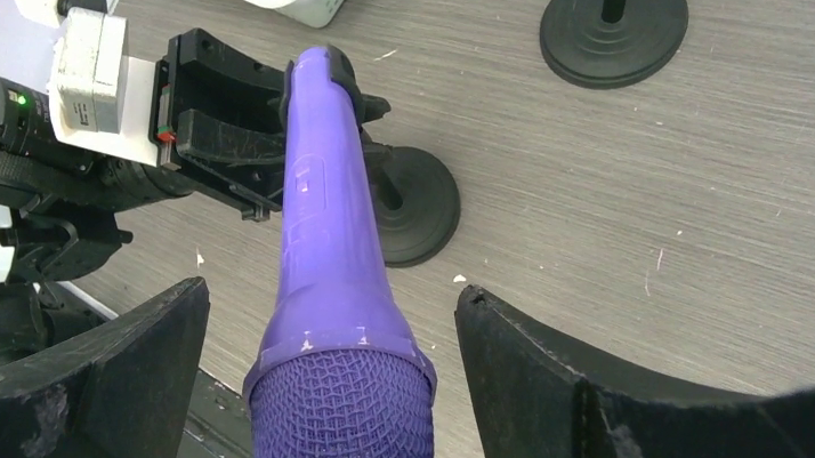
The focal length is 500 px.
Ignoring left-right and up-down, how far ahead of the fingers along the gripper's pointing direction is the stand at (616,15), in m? 0.308 meters
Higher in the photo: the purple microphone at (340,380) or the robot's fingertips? the robot's fingertips
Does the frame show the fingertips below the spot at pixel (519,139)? yes
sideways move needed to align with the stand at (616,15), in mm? right: 229 millimeters
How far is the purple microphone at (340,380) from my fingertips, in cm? 4.7 centimeters
